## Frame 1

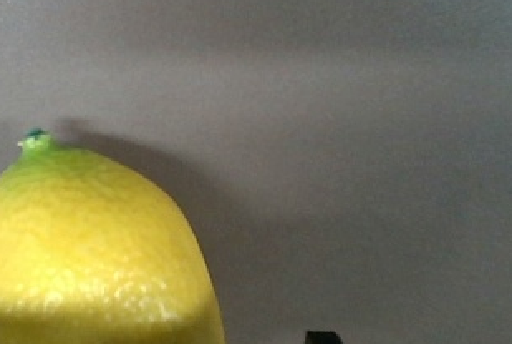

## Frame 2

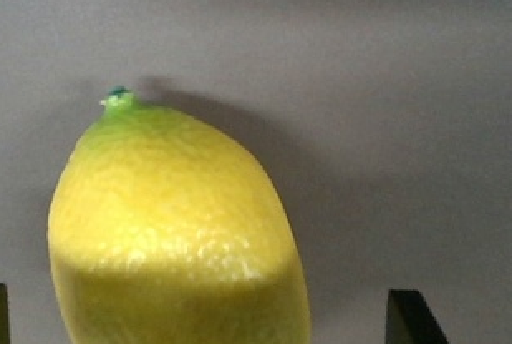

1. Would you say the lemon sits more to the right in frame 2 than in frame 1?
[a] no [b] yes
b
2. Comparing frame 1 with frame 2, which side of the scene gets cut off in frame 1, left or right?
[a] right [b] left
b
